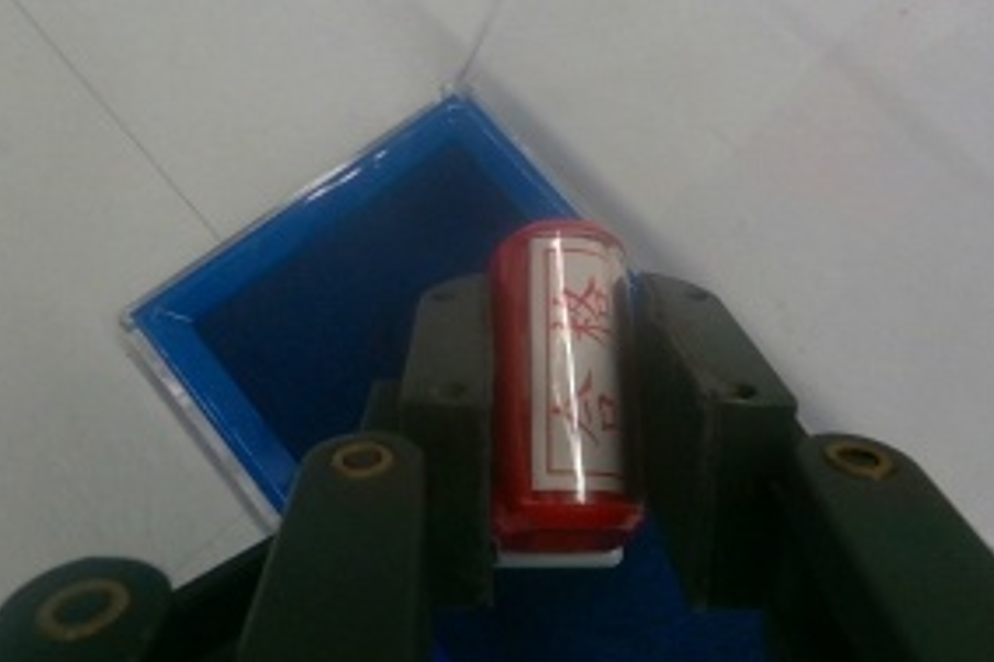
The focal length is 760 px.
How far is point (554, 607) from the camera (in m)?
0.136
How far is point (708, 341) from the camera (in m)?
0.085
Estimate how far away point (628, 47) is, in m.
0.195
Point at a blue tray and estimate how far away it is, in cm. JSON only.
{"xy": [271, 331], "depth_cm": 14.6}
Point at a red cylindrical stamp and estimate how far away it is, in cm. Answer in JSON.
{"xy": [565, 509], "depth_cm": 8.5}
